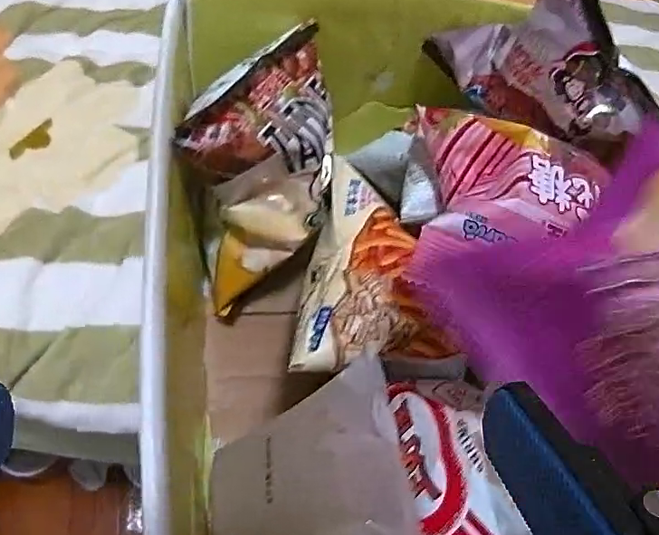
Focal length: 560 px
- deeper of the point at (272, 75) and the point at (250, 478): The point at (272, 75)
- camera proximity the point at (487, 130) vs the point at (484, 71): The point at (487, 130)
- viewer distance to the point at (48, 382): 415mm
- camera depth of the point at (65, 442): 460mm
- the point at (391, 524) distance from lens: 172mm
